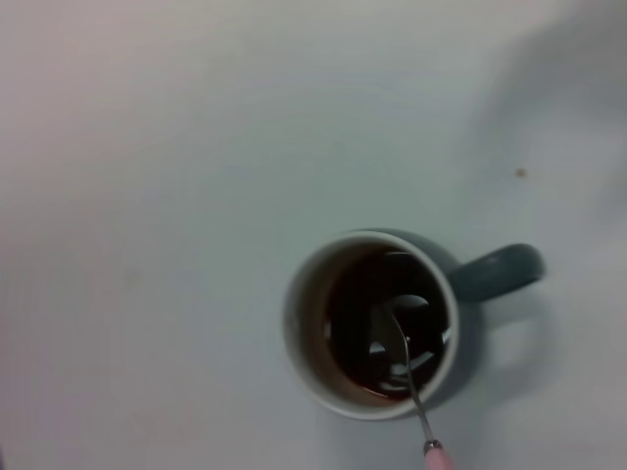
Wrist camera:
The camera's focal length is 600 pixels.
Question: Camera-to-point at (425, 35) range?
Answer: The distance from the camera to the point at (425, 35) is 0.348 m.

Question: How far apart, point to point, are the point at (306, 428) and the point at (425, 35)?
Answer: Between the point at (306, 428) and the point at (425, 35), the distance is 0.238 m.

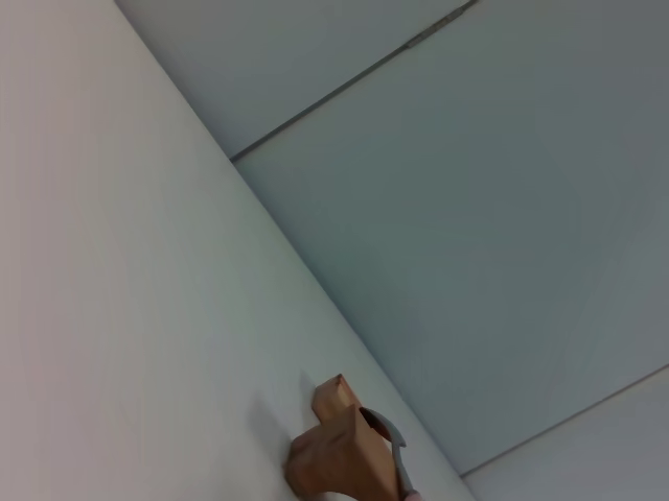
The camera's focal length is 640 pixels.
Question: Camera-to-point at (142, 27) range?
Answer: The distance from the camera to the point at (142, 27) is 0.449 m.

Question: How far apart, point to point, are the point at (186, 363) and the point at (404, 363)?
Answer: Between the point at (186, 363) and the point at (404, 363), the distance is 0.409 m.

